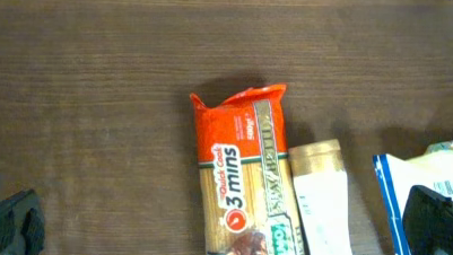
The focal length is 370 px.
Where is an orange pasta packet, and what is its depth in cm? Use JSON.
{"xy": [253, 234], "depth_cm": 31.3}
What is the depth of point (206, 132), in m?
0.333
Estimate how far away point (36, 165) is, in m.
0.346
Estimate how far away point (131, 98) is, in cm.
37.0
